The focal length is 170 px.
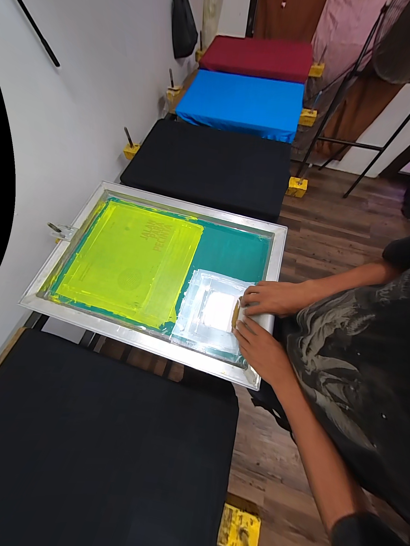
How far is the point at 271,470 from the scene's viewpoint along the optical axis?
989 mm

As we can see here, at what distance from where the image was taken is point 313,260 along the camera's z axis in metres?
1.47

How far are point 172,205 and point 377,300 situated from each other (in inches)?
21.80

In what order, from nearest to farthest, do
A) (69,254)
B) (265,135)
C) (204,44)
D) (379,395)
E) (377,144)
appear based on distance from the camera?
1. (379,395)
2. (69,254)
3. (265,135)
4. (204,44)
5. (377,144)

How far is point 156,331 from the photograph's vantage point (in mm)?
465

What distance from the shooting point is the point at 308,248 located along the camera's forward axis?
1522 mm

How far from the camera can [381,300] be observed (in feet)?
0.65

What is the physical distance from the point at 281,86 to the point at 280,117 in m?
0.15

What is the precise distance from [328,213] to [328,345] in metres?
1.89

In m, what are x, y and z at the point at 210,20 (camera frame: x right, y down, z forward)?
(0.038, -1.663, 1.131)

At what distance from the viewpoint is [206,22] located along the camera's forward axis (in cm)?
112.9

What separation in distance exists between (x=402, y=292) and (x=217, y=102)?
131.5cm

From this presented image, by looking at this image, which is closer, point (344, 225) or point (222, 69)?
point (222, 69)

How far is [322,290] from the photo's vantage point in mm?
340

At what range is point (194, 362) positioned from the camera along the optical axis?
417 mm

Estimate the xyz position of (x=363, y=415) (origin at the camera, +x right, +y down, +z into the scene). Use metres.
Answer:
(0.157, 0.142, 0.171)

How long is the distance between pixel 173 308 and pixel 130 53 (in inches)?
47.64

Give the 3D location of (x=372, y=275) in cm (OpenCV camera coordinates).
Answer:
(31.9, 0.5, 32.7)

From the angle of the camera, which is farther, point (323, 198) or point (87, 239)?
point (323, 198)

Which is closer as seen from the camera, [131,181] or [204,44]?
[131,181]

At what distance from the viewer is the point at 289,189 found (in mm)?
689

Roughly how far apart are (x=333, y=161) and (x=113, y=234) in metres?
2.29

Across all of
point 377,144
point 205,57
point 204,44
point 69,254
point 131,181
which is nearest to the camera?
point 69,254
